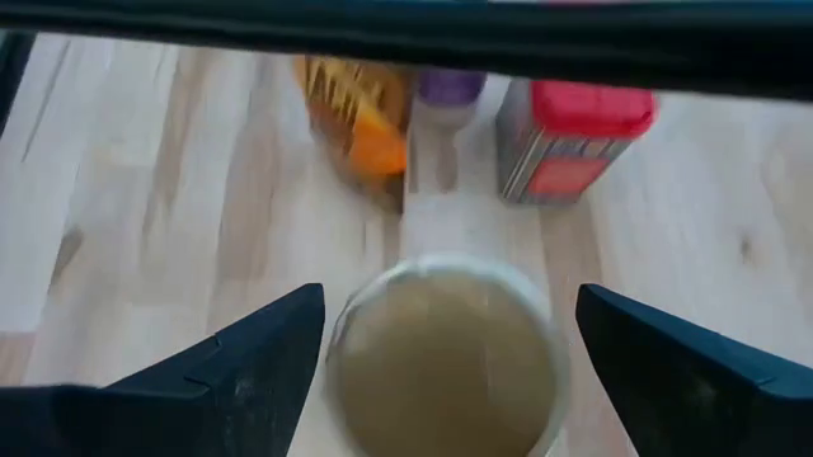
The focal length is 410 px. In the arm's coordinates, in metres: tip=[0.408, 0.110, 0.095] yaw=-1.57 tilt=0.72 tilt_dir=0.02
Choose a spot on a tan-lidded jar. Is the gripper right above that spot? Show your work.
Tan-lidded jar: pixel (443, 356)
Going straight down, the gripper lands at: (452, 300)
Offset right in the image ≈ -0.003 m
Offset up in the image ≈ -0.014 m
Image right, in the arm's axes = (cos(yaw), sin(yaw)) = (cos(-1.57), sin(-1.57)) = (0.001, -1.000)
Image up, in the arm's axes = (-sin(yaw), cos(yaw)) = (1.000, 0.001)
Move = offset right · image right + offset up · image up = -0.003 · (0.001, -1.000) + (-0.014) · (1.000, 0.001) = (-0.014, 0.003) m
Goal = tip + move = (0.408, 0.110) + (-0.014, 0.003) = (0.394, 0.113) m
Distance to move = √((-0.014)² + 0.003²) = 0.014 m
Lined up (within 0.02 m)? 0.014 < 0.02, so yes
